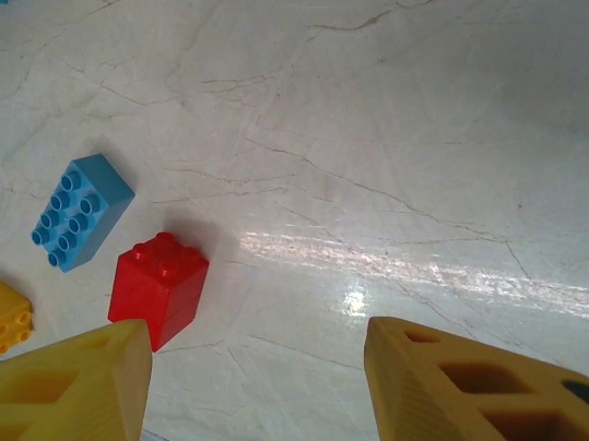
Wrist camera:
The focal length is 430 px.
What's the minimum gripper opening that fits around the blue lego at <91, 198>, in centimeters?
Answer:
3.4 cm
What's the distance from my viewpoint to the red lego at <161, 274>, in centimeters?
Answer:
19.2 cm
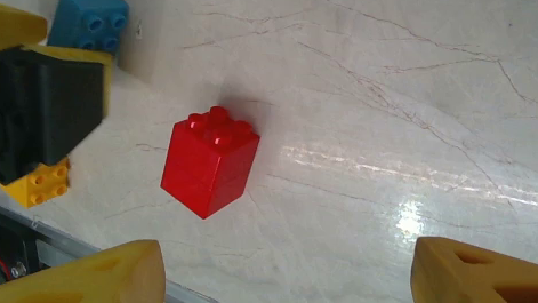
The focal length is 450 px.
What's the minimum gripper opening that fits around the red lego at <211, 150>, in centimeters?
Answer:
4.2 cm
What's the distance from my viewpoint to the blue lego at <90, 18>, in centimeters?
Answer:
24.1 cm
